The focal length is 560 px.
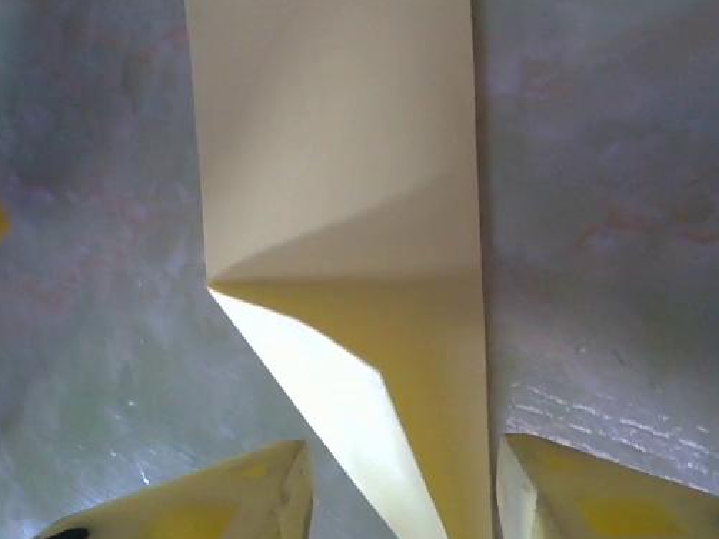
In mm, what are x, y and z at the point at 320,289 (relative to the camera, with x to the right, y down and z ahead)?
(-11, 6, 166)

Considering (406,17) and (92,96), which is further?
(92,96)

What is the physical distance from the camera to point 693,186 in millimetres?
111

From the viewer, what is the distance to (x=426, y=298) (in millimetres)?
148

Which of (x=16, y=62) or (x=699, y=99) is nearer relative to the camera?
(x=699, y=99)

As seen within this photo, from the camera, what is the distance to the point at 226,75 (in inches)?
6.87

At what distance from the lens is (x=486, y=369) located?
0.142 meters

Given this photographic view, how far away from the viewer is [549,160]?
12.6cm

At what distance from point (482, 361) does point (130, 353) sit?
0.473ft

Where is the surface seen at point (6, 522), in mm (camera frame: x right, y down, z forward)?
(-179, 128, 297)

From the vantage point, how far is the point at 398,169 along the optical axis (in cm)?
14.7

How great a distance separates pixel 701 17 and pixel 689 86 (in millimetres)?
14

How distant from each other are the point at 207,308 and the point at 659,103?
150 millimetres

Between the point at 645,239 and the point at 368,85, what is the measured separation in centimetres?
8.0

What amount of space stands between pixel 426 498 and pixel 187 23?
162mm

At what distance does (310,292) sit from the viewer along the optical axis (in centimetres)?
16.7

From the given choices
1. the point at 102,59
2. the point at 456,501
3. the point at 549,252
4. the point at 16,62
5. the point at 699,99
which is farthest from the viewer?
the point at 16,62

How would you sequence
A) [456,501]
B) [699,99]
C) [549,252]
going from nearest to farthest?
[699,99]
[549,252]
[456,501]

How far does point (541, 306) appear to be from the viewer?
0.132 metres

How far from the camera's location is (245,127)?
17.3 cm

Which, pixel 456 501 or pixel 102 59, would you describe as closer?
pixel 456 501

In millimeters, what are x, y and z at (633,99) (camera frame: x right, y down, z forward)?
(59, -37, 114)

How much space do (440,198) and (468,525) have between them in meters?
0.088
